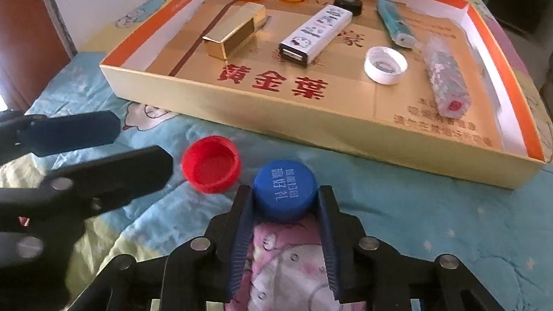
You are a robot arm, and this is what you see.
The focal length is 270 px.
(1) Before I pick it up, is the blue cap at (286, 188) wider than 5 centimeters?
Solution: no
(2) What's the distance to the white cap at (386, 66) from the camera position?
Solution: 18.0 centimeters
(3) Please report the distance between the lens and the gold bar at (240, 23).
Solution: 19.5 centimeters
